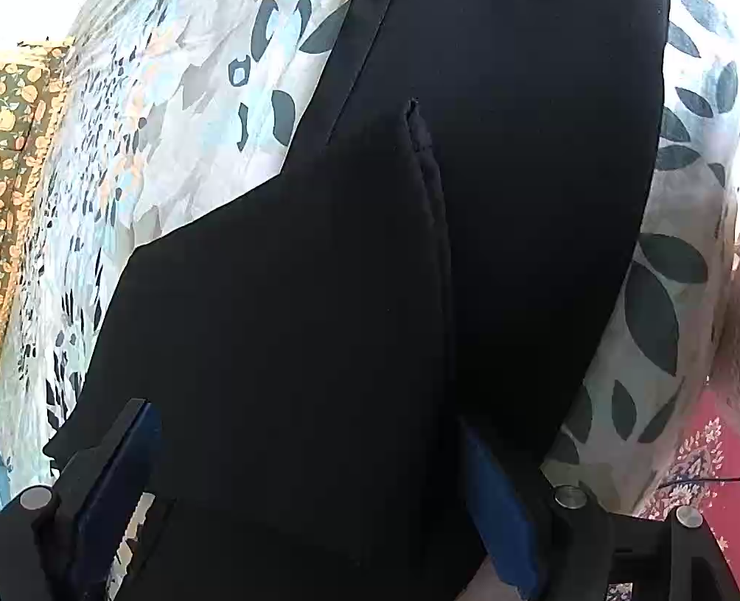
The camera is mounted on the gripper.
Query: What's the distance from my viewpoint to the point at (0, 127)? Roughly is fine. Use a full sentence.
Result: The distance between the lens and the point at (0, 127) is 71 cm.
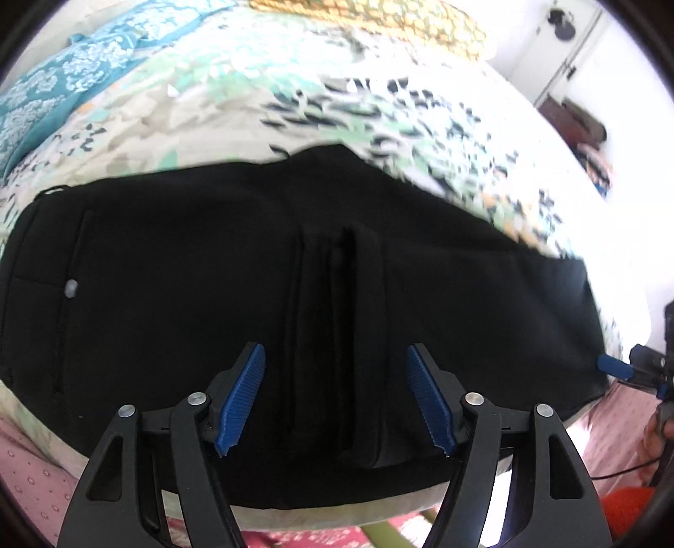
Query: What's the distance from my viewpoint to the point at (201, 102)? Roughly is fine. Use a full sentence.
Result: The distance between the lens and the point at (201, 102) is 25 cm.
